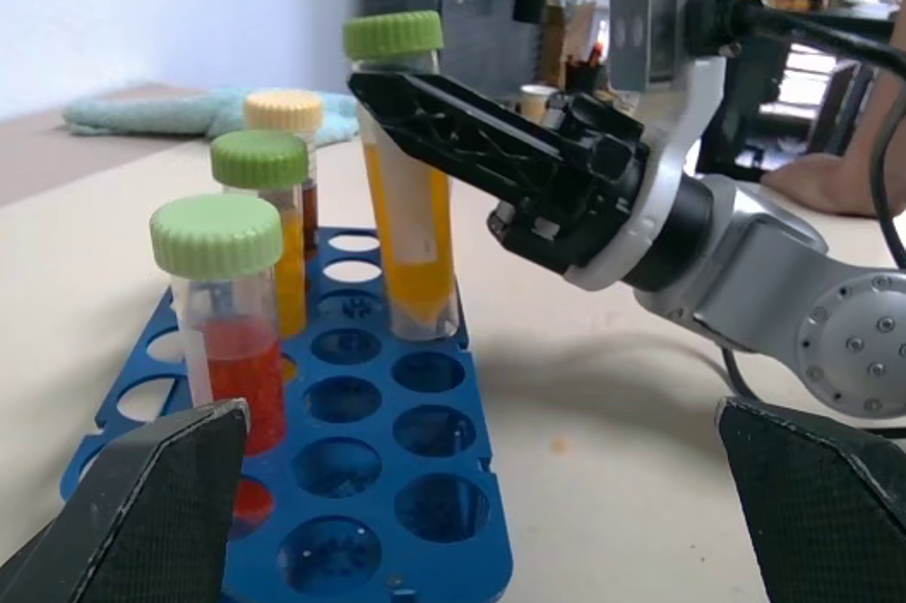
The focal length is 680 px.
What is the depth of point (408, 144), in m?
0.230
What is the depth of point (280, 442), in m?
0.212
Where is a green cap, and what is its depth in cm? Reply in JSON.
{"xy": [218, 237], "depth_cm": 17.0}
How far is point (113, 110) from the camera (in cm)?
63.7
